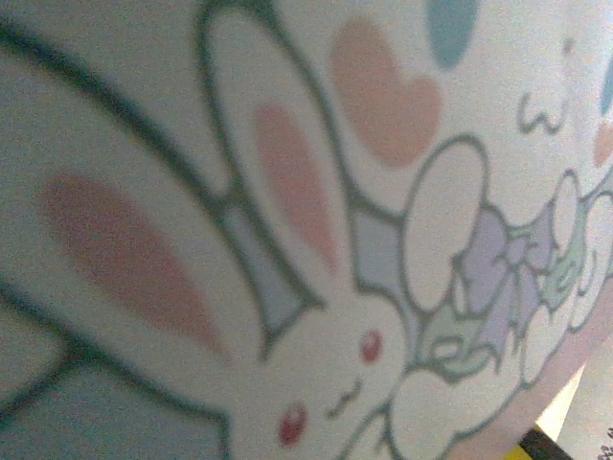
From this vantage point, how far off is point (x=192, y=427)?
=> 0.9 inches.
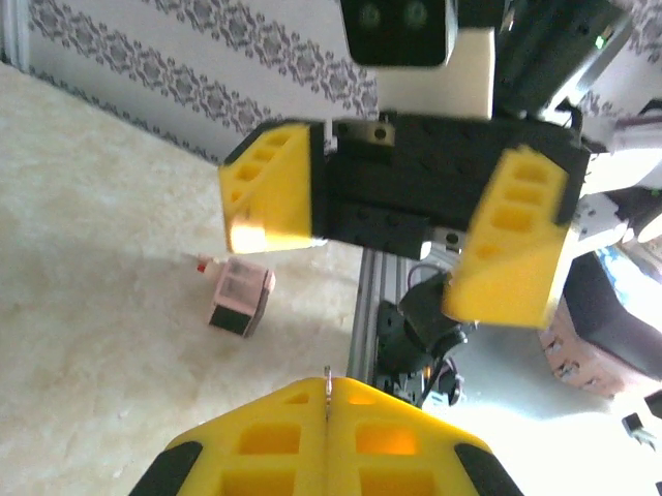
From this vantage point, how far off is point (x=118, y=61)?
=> 27.7 inches.
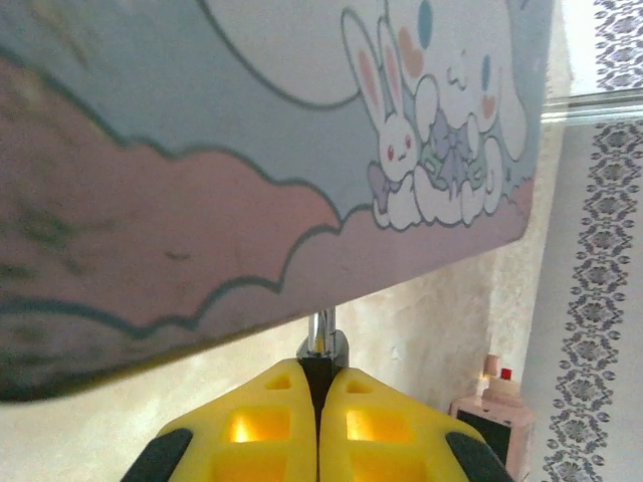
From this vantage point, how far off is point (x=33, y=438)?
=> 3.7 inches.
